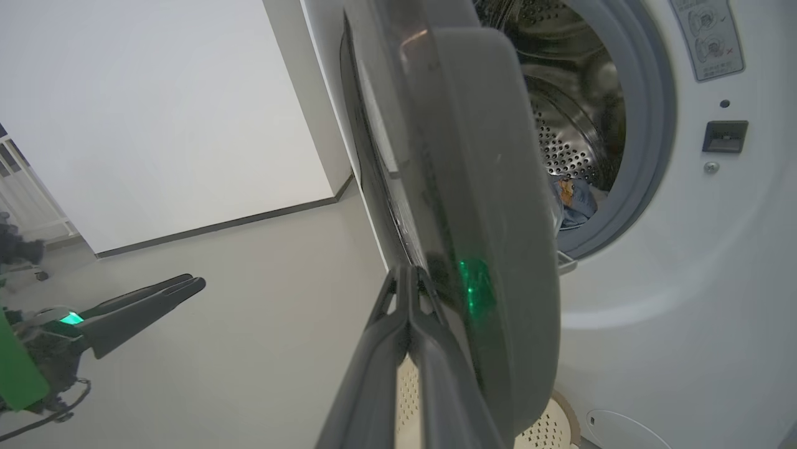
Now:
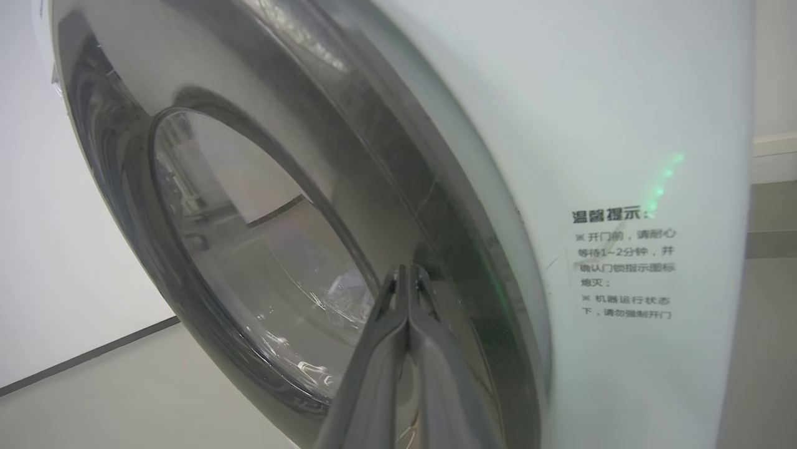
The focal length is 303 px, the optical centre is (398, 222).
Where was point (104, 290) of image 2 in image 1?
[243, 166]
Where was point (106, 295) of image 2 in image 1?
[244, 171]
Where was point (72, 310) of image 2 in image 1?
[216, 179]
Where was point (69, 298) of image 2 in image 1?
[214, 168]
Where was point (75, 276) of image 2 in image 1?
[221, 151]
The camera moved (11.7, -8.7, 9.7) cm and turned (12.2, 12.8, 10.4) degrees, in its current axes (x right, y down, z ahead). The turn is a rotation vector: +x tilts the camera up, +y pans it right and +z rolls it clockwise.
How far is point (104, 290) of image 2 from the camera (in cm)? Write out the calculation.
Match in image 1: (243, 166)
Lens distortion: too large to triangulate
Estimated depth ≈ 118.5 cm
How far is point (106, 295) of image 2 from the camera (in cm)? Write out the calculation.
Match in image 1: (244, 171)
Lens distortion: too large to triangulate
Estimated depth ≈ 119.4 cm
